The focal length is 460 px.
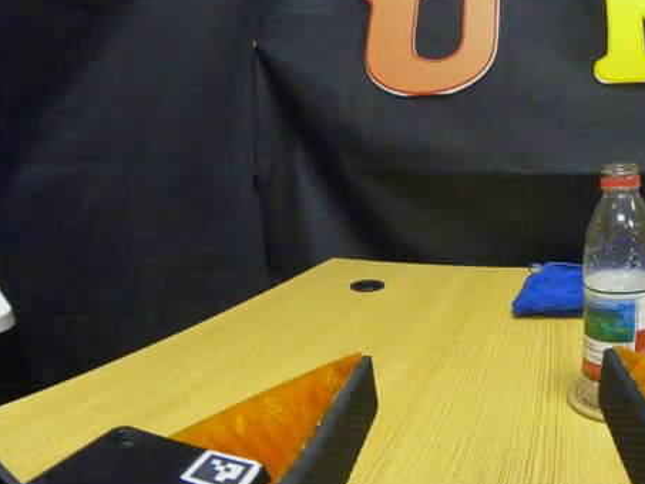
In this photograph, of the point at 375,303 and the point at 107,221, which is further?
the point at 107,221

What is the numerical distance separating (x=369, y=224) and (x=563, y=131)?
0.399 m

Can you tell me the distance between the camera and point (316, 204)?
0.912 metres

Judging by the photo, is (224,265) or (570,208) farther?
(224,265)

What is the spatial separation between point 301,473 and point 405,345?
1.304ft

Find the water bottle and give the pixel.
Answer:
[620,276]

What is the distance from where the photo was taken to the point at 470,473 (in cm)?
25.8

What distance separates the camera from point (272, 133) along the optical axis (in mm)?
916

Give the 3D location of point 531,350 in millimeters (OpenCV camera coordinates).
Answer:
(198, 130, 410)

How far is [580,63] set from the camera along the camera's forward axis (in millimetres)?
568

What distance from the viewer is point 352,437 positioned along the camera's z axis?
12.1cm

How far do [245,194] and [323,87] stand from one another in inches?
11.30

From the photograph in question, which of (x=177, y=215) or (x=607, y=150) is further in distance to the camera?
(x=177, y=215)

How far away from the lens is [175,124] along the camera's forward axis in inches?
32.15

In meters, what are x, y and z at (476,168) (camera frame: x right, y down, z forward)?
(0.246, -0.134, 0.693)

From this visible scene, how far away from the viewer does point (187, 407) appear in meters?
0.372

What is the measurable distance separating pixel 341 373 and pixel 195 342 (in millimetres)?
412

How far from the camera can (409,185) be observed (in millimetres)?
771
